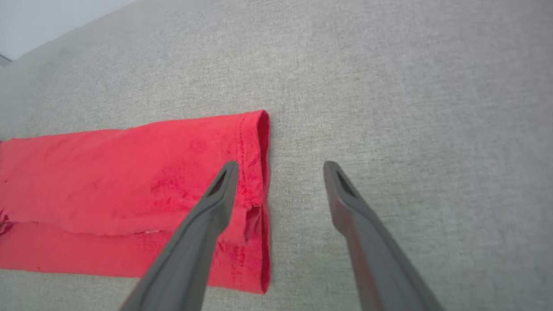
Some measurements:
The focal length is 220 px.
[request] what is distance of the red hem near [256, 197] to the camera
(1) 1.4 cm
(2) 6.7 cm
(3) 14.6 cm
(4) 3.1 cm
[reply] (3)
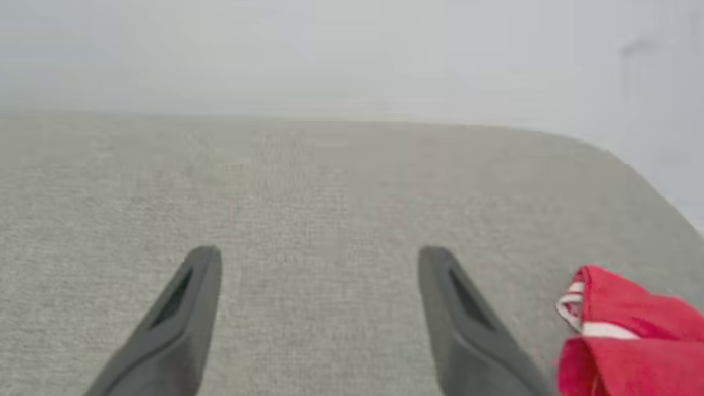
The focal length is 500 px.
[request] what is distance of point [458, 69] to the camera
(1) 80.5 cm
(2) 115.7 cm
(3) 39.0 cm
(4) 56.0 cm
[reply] (4)
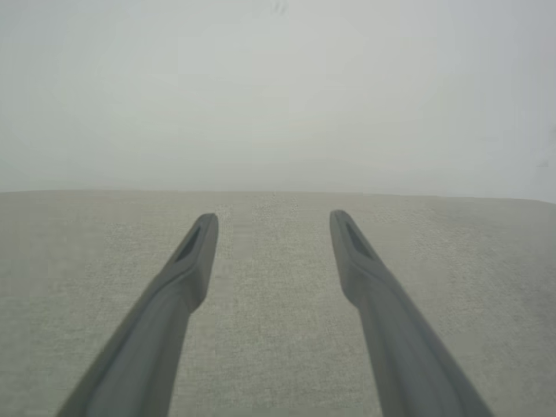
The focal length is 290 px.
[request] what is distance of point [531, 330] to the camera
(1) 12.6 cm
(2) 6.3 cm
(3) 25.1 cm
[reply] (3)
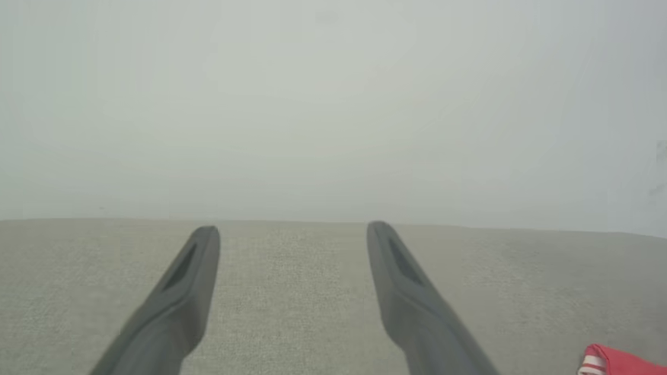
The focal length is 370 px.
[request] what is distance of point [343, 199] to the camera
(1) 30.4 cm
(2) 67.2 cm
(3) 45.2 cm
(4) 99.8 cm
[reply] (2)
